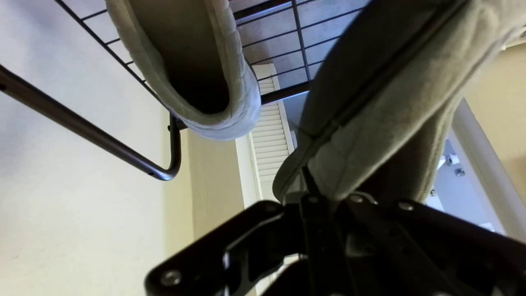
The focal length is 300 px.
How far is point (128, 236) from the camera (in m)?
0.789
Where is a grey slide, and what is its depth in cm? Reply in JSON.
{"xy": [178, 33], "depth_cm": 25.8}
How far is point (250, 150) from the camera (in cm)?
152.9
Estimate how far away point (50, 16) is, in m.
0.693
